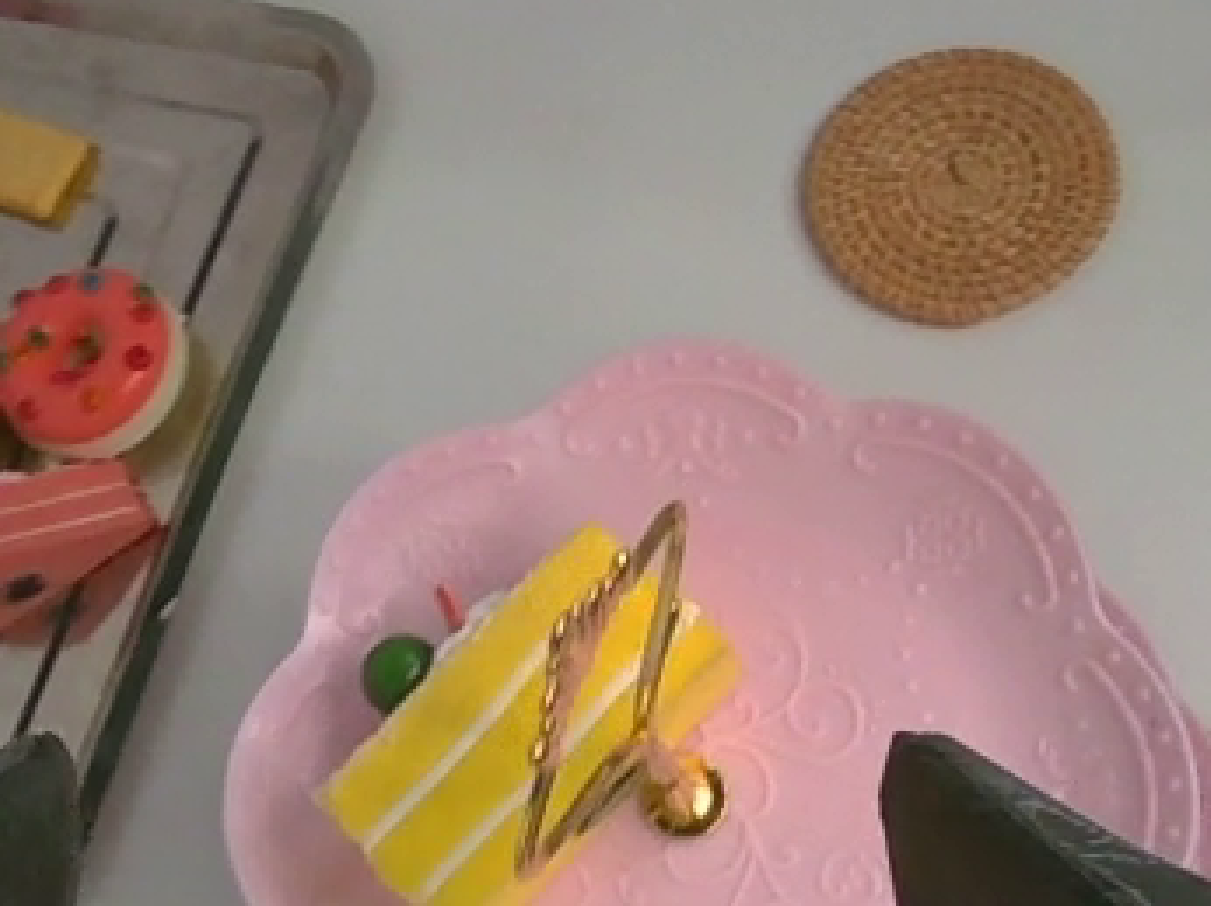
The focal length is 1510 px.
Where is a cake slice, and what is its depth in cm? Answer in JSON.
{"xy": [22, 529], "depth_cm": 50.2}
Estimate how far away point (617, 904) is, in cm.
25.5
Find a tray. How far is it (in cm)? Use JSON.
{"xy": [215, 92], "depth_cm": 57.1}
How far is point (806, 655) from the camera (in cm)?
26.0
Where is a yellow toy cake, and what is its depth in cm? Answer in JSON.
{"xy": [432, 785], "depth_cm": 24.0}
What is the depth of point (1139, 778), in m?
0.237
